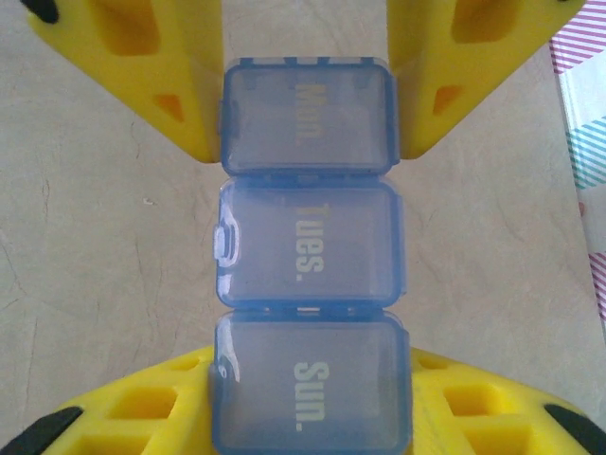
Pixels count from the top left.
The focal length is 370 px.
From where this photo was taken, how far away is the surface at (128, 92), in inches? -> 2.7 inches
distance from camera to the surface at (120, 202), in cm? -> 29.2 centimetres
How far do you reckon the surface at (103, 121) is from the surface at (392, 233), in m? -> 0.296 metres
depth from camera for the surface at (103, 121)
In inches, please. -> 11.8 inches
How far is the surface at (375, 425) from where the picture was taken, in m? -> 0.071 metres
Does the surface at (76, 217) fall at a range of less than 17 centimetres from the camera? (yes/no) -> no
